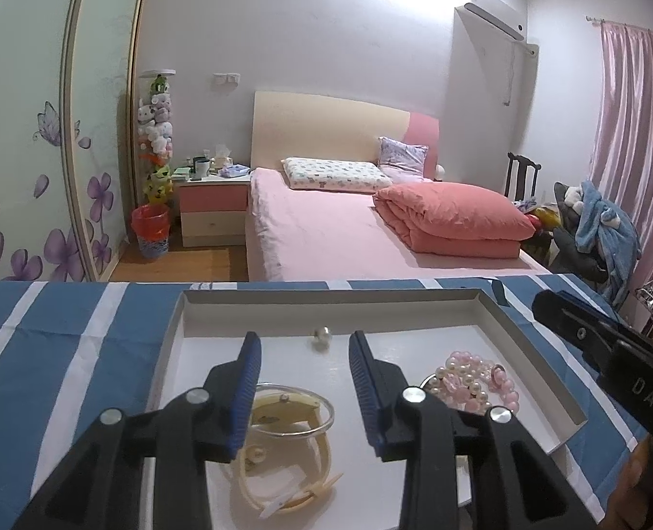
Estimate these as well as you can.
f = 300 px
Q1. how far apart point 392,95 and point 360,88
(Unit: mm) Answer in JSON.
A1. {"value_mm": 279}

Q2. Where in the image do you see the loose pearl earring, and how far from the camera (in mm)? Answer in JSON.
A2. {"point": [321, 336], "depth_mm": 266}

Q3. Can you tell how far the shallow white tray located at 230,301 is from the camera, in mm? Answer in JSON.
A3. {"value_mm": 253}

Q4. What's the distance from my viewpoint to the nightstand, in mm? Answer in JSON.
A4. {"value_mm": 1743}

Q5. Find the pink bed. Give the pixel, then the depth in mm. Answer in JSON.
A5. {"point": [355, 233], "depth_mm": 1265}

